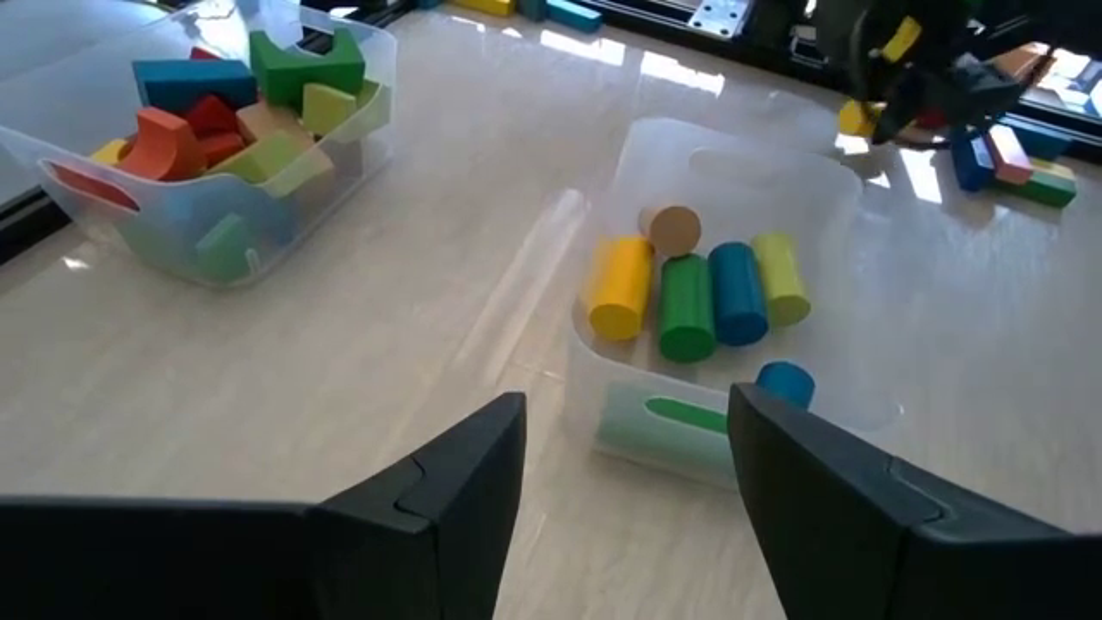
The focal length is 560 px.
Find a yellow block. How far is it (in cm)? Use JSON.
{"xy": [775, 248], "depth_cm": 34.6}
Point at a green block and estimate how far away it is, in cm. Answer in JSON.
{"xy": [284, 69], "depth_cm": 33.1}
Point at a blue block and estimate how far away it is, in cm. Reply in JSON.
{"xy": [178, 83], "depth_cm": 32.7}
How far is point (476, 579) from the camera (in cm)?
7.2
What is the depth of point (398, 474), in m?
0.068
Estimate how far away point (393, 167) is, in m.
0.408
